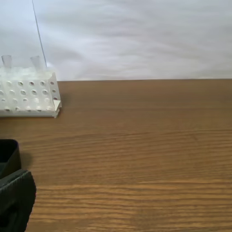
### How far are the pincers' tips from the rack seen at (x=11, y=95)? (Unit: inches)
16.6

